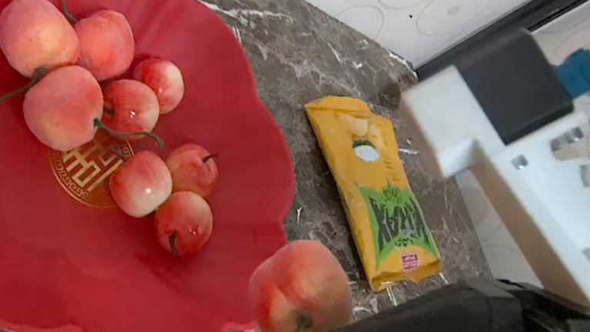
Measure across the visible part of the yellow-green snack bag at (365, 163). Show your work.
Real span ≈ 18.6 cm
Edges: (341, 97), (408, 280)
Span in pixels = √((408 − 341)² + (280 − 97)²) = 195 px
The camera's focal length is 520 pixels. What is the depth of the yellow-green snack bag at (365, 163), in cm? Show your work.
Distance from the camera = focal length × real span ÷ span in pixels = 520 × 18.6 ÷ 195 = 49.6 cm
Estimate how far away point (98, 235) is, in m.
0.29
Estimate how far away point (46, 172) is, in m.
0.28
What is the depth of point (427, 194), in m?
0.65
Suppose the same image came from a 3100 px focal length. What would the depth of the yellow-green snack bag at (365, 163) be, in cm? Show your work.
Distance from the camera = focal length × real span ÷ span in pixels = 3100 × 18.6 ÷ 195 = 295.7 cm
